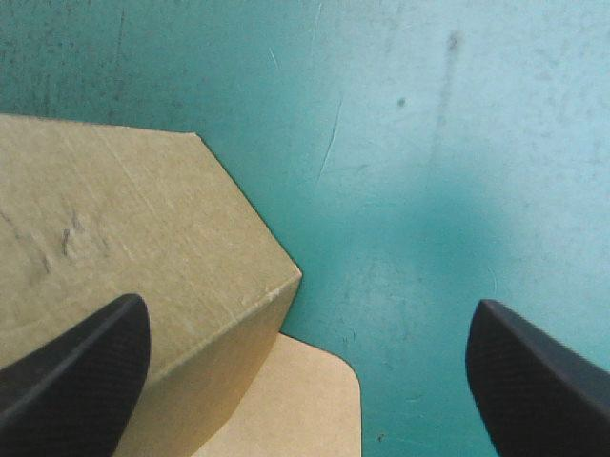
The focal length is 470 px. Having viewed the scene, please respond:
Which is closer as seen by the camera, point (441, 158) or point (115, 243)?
point (115, 243)

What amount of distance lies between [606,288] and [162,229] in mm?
203

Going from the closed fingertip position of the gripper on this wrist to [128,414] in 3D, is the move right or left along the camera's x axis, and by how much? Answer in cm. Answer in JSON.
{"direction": "left", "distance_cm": 4.2}

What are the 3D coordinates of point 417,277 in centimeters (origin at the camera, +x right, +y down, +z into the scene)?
(6.0, 3.7, 24.7)

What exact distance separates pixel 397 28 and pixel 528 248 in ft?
0.417

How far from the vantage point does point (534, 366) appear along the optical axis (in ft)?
0.299

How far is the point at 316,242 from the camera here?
26.1cm

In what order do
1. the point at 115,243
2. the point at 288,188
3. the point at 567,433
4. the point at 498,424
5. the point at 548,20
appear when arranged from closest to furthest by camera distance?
the point at 567,433 → the point at 498,424 → the point at 115,243 → the point at 548,20 → the point at 288,188

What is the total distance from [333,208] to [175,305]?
0.114 m

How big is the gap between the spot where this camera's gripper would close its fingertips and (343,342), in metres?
0.146

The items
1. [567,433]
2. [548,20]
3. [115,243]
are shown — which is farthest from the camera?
[548,20]

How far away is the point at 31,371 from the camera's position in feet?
0.267

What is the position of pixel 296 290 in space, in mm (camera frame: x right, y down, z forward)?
(-4, 48, 266)

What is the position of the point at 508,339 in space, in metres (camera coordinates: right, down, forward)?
(0.043, 0.028, 0.100)

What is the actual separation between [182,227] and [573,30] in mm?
198

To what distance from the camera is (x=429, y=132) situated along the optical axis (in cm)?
23.9

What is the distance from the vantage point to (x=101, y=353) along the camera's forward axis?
9.6cm

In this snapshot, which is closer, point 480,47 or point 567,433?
point 567,433

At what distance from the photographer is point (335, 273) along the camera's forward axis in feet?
0.851

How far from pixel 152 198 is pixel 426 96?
142mm

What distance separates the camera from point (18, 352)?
0.387 feet

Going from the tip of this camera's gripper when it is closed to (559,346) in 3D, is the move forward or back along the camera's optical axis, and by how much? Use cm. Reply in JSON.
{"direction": "back", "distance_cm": 2.6}

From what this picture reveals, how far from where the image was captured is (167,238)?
18.9cm

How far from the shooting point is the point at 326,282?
26.1 cm

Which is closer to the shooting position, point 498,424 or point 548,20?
point 498,424

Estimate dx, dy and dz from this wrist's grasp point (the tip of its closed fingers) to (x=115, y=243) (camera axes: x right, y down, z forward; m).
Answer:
(-0.067, -0.019, 0.044)

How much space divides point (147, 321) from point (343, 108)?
0.543 feet
